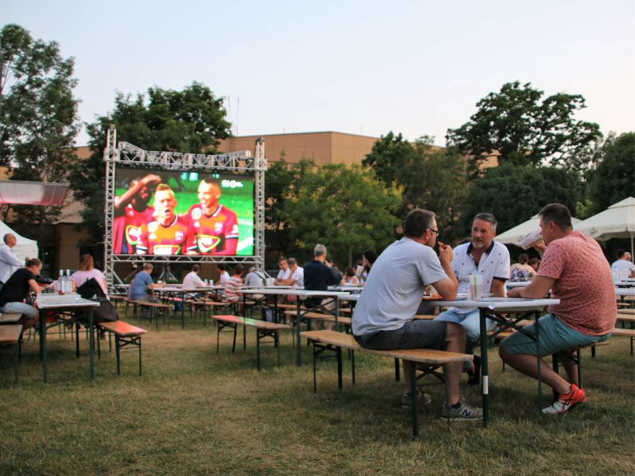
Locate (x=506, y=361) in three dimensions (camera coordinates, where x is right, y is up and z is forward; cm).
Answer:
(132, -86, 411)

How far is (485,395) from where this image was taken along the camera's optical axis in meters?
3.79

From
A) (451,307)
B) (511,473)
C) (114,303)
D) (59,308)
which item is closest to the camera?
(511,473)

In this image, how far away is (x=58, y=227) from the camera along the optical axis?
36000mm

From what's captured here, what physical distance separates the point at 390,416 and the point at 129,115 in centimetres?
2990

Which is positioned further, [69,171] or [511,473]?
[69,171]

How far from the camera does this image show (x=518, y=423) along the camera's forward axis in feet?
12.3

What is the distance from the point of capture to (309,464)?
10.3 ft

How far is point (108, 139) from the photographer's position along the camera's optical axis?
66.2 feet

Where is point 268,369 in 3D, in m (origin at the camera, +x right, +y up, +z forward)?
(-0.53, -1.42, 6.41)

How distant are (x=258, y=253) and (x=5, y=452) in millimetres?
18602

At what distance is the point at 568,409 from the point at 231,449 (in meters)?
2.25

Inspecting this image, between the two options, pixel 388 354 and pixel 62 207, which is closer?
pixel 388 354

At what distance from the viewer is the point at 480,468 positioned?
2982mm

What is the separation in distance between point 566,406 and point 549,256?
1.01m

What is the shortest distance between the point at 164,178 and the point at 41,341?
14.4m

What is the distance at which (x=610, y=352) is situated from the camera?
706 cm

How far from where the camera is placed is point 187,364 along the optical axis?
270 inches

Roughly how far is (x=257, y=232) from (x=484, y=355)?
714 inches

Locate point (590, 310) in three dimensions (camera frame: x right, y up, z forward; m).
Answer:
(1.84, -0.49, 3.98)

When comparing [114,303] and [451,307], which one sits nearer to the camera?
[451,307]

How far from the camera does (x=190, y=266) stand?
97.4 feet

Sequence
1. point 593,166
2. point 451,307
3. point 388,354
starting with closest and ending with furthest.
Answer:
1. point 388,354
2. point 451,307
3. point 593,166
